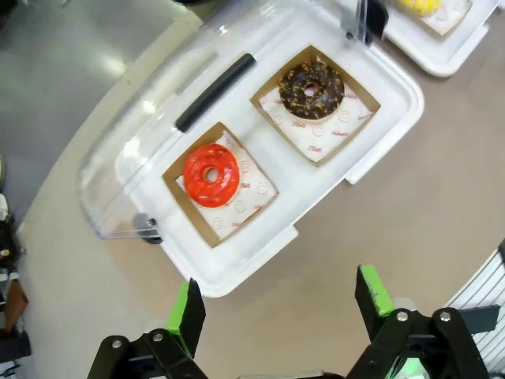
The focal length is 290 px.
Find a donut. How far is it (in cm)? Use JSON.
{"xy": [211, 193], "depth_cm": 40.9}
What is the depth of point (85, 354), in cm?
157.3
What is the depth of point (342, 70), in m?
0.377
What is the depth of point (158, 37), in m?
1.568
